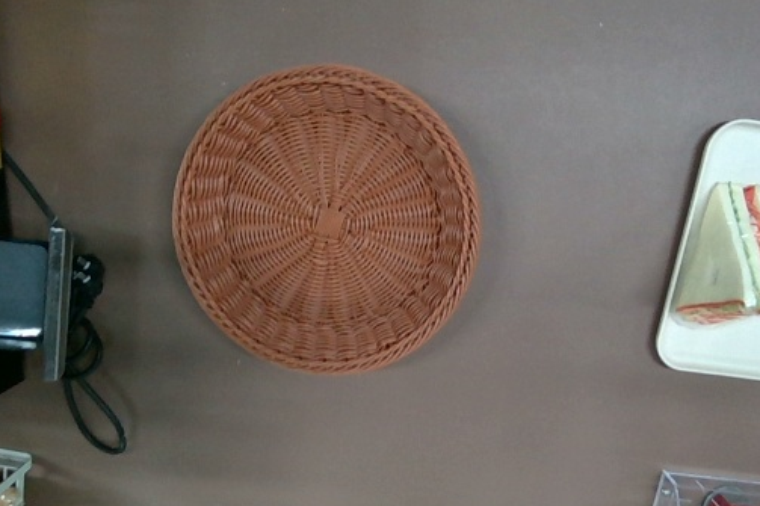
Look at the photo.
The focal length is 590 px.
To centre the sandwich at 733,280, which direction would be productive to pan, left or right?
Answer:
right
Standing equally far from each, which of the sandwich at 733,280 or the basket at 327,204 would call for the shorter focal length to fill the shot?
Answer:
the basket
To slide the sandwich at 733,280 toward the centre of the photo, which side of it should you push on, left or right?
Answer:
right
